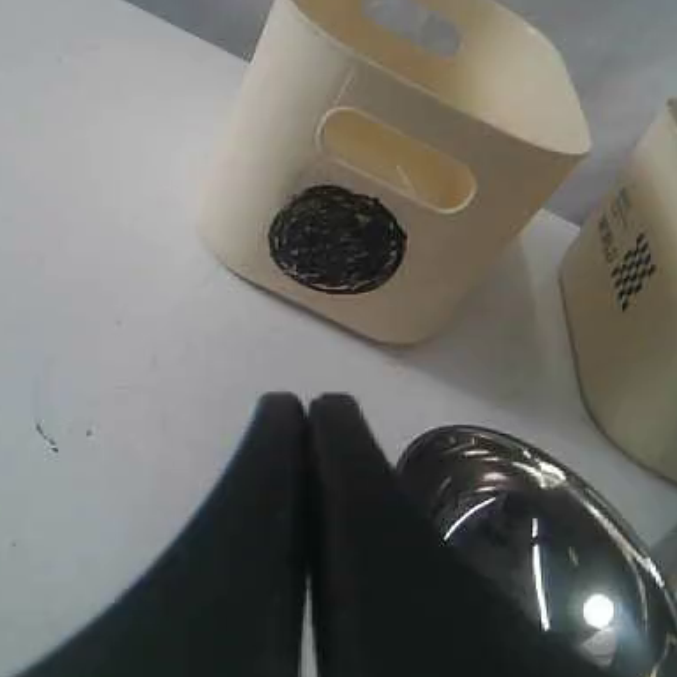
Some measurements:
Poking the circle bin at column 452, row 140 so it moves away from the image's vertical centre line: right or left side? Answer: Left
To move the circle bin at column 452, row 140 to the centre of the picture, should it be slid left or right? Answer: Left
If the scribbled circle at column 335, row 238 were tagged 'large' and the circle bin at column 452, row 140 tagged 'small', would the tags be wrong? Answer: Yes
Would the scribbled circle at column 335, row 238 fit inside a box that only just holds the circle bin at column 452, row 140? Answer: Yes
